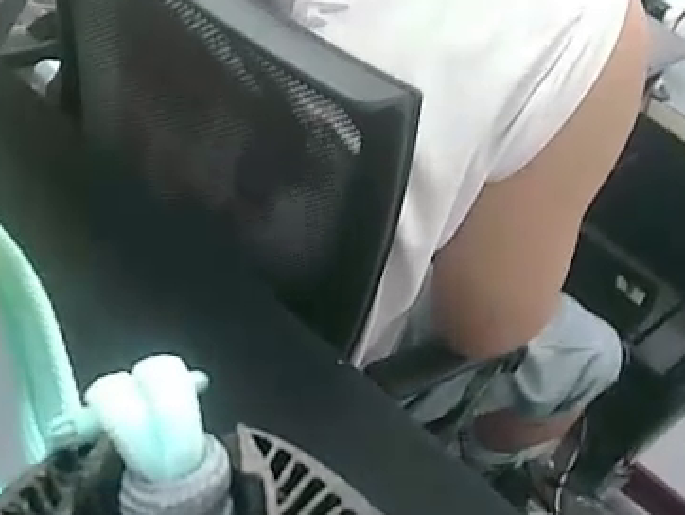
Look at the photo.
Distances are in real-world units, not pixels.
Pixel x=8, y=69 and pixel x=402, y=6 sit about 25.5 centimeters from each other.
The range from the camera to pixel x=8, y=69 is 54.5 centimeters.
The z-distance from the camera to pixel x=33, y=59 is 59.5 centimeters.
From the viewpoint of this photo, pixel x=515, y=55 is 49.8 centimeters away.
